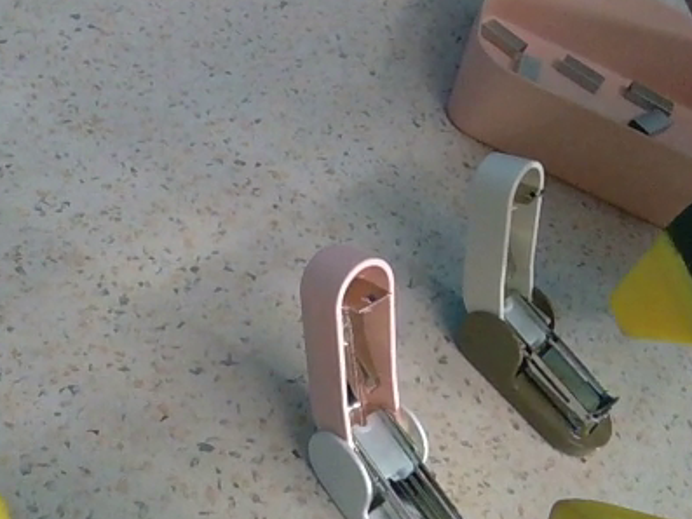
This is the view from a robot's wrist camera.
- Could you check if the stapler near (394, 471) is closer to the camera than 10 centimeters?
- Nope.
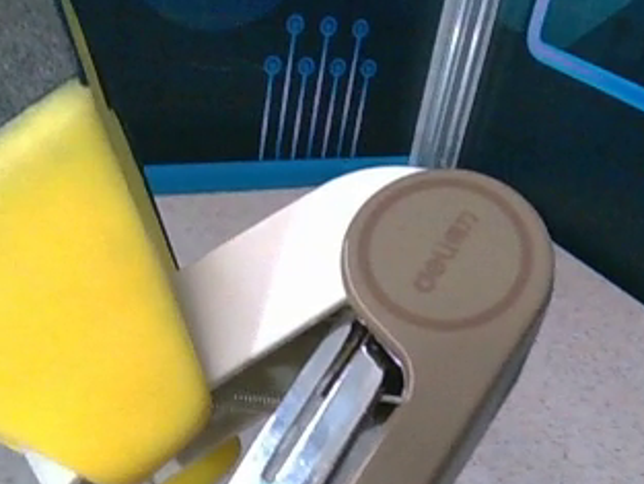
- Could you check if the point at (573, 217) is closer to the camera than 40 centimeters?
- Nope.
